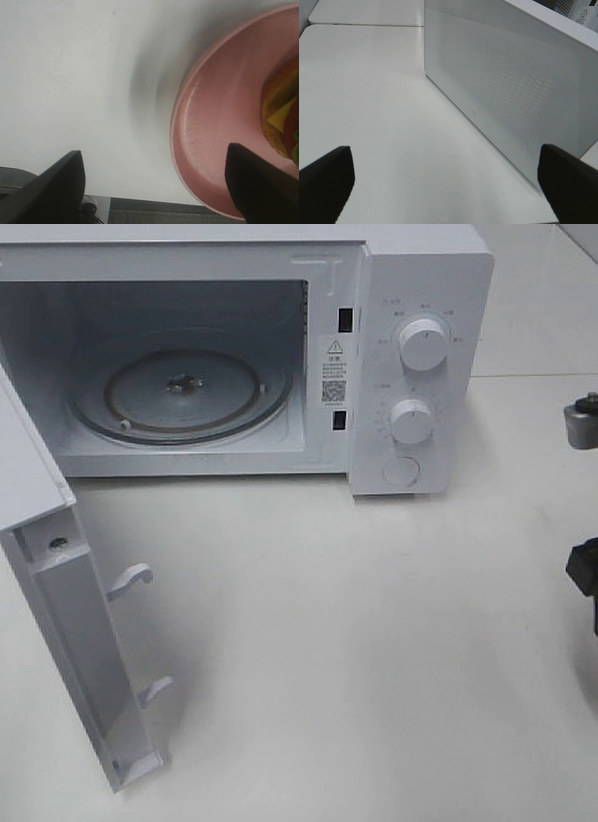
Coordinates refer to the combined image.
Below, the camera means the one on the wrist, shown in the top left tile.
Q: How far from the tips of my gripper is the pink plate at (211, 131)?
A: 0.122 m
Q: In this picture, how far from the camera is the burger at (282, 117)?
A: 0.199 m
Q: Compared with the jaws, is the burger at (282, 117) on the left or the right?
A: right
